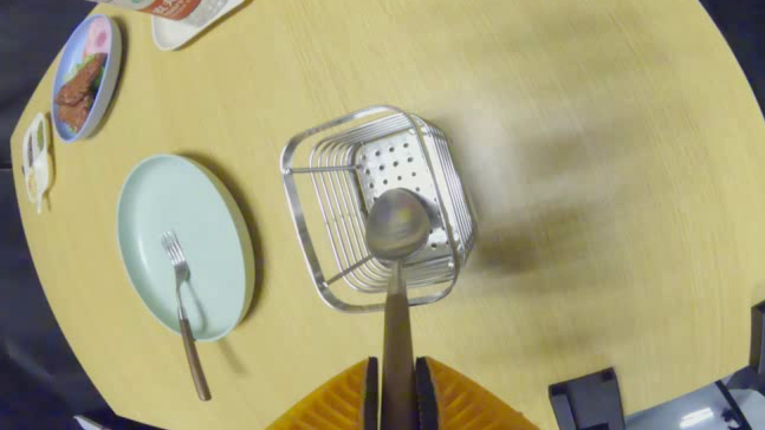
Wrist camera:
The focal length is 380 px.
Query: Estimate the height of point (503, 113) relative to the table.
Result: Its height is 0.0cm.
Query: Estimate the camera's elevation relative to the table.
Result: It's 25.1cm up.
